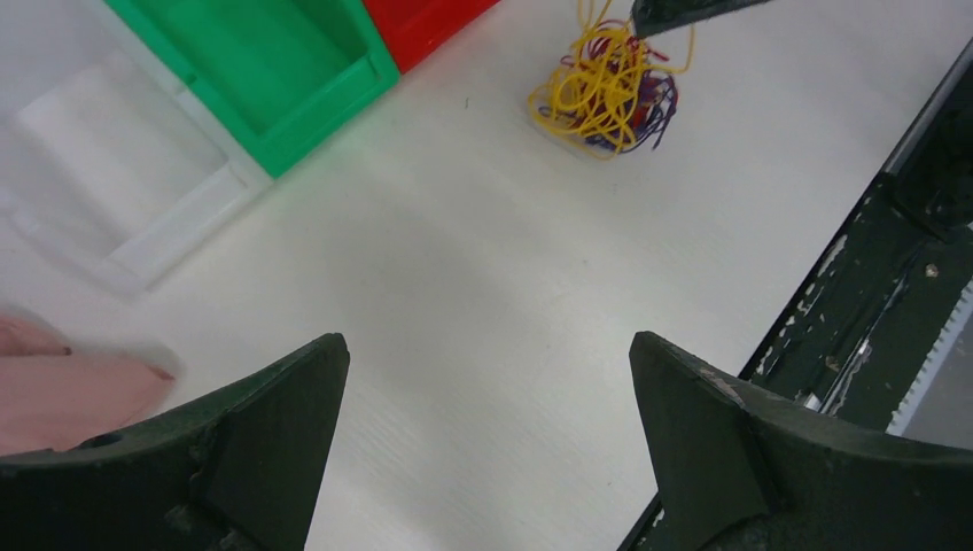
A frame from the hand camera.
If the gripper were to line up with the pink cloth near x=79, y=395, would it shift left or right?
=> left
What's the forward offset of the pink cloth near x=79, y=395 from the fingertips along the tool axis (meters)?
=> 0.052
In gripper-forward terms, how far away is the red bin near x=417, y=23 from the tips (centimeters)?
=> 28.6
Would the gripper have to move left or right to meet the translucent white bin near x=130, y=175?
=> left
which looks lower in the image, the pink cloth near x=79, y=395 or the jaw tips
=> the pink cloth near x=79, y=395
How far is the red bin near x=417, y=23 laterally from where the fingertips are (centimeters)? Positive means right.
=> -5.2
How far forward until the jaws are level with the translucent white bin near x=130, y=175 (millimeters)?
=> 205
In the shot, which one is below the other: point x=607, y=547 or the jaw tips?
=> point x=607, y=547
